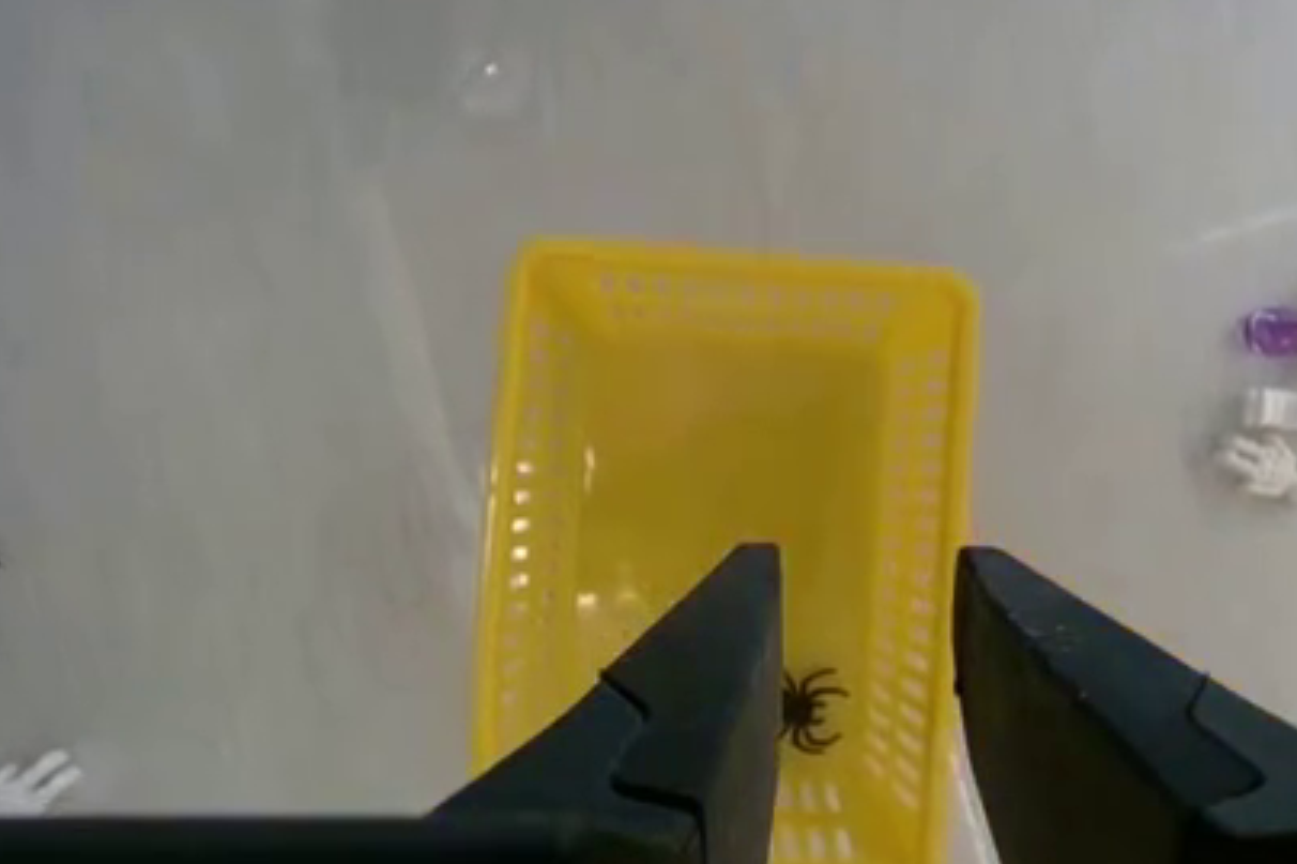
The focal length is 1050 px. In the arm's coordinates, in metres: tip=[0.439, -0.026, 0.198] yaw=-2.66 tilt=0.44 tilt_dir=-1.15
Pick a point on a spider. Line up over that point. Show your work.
Spider: at (807, 708)
Going straight down, the gripper lands at: (812, 543)
Gap right in the image ~ -0.002 m
Gap up in the image ~ -0.046 m
Image right, in the arm's axes = (cos(yaw), sin(yaw)) = (cos(-2.66), sin(-2.66)) = (-0.886, -0.463)
Image up, in the arm's axes = (-sin(yaw), cos(yaw)) = (0.463, -0.886)
Move = gap right * image right + gap up * image up = -0.002 * (-0.886, -0.463) + (-0.046) * (0.463, -0.886) = (-0.020, 0.042) m
Target = tip + move = (0.439, -0.026) + (-0.020, 0.042) = (0.419, 0.016) m
Distance to move = sqrt((-0.020)**2 + 0.042**2) = 0.047 m
Lined up before the move (within 0.02 m)? 0.047 >= 0.02, so no
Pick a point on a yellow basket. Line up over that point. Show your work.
Yellow basket: at (903, 499)
Going straight down, the gripper lands at: (812, 543)
Gap right in the image ~ 0.023 m
Gap up in the image ~ 0.013 m
Image right, in the arm's axes = (cos(yaw), sin(yaw)) = (cos(-2.66), sin(-2.66)) = (-0.886, -0.463)
Image up, in the arm's axes = (-sin(yaw), cos(yaw)) = (0.463, -0.886)
Move = gap right * image right + gap up * image up = 0.023 * (-0.886, -0.463) + 0.013 * (0.463, -0.886) = (-0.014, -0.022) m
Target = tip + move = (0.439, -0.026) + (-0.014, -0.022) = (0.425, -0.048) m
Distance to move = sqrt((-0.014)**2 + (-0.022)**2) = 0.026 m
Lined up before the move (within 0.02 m)? 0.026 >= 0.02, so no
